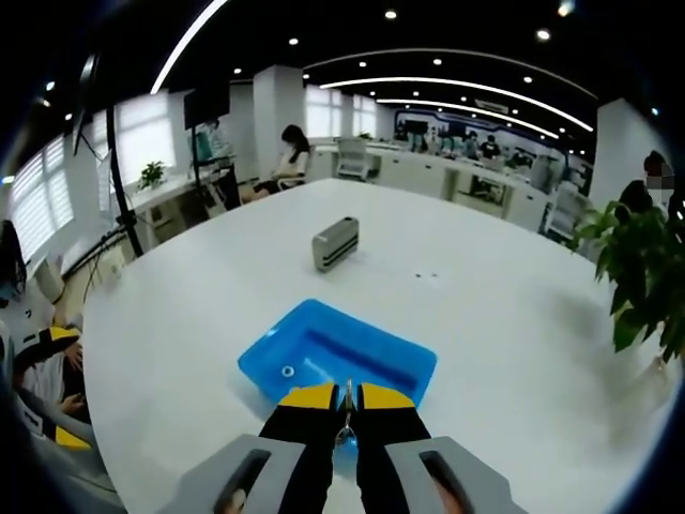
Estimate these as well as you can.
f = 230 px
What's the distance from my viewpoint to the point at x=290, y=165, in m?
Roughly 2.053 meters from the viewpoint.
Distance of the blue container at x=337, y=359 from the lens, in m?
The depth is 0.260 meters.
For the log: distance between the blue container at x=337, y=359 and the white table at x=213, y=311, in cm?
They're about 21.9 centimeters apart.
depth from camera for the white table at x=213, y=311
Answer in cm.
Around 32.2 centimeters.
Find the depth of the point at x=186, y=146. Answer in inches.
About 112.8 inches.
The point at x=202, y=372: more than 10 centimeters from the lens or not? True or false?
true
